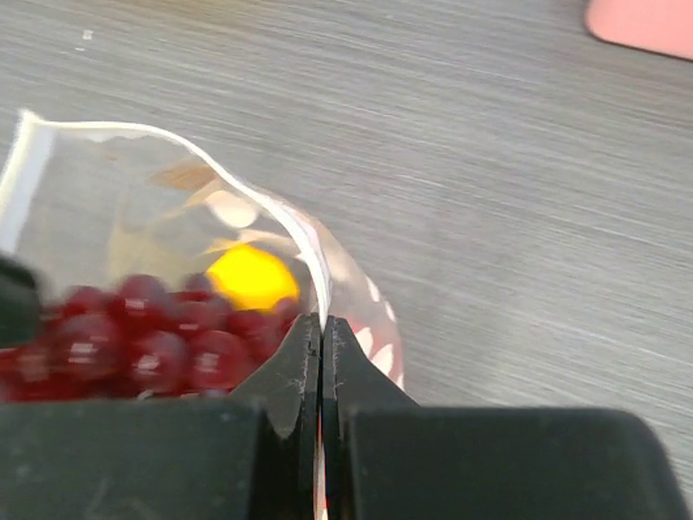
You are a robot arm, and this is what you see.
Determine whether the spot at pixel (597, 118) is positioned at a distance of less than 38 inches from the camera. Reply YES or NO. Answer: YES
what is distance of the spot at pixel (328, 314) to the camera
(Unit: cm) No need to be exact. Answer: It's roughly 14 centimeters from the lens.
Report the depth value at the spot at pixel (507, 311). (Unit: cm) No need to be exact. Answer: The spot at pixel (507, 311) sits about 38 centimeters away.
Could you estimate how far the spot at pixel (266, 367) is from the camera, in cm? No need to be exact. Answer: I'd estimate 10 centimeters.
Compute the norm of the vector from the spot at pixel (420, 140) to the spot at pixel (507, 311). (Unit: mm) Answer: roughly 158 millimeters
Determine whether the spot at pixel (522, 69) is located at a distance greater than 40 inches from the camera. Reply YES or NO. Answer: NO
